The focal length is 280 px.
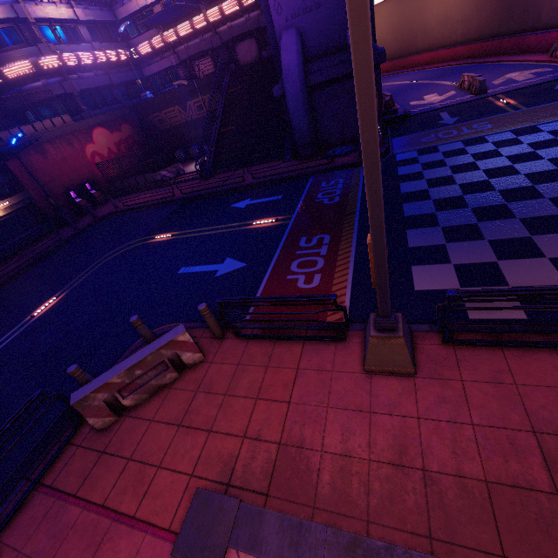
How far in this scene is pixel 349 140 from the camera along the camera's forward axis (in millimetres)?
16938

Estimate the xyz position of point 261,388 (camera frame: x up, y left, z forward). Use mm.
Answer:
(-2142, 333, 5461)

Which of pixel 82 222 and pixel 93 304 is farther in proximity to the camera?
pixel 82 222

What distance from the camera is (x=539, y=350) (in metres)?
4.55

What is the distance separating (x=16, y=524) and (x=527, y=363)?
8925mm

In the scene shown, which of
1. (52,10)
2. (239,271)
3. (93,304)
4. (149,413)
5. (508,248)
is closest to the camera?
(149,413)

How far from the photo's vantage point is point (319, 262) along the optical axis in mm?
8523

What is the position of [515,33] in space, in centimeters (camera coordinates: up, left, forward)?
(2129, -2053, 2420)

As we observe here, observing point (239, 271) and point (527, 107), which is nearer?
point (239, 271)

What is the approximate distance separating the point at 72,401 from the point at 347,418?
5182mm

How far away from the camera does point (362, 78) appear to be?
8.74 ft

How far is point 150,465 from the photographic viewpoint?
490 cm

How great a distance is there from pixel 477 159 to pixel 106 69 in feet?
105

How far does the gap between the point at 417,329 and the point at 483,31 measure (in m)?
37.3

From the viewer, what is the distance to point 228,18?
2542 centimetres

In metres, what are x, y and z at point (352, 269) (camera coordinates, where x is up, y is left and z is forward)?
(0.26, -2.06, 7.82)

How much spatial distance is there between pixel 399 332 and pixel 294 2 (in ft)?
57.4

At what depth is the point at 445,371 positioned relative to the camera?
4.70 metres

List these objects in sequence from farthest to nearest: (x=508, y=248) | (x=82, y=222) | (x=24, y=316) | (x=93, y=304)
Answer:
(x=82, y=222) → (x=24, y=316) → (x=93, y=304) → (x=508, y=248)

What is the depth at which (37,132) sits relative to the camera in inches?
816

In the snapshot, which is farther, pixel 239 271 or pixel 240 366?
pixel 239 271

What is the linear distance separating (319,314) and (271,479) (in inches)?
141

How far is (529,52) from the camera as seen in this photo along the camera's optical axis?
22750 millimetres
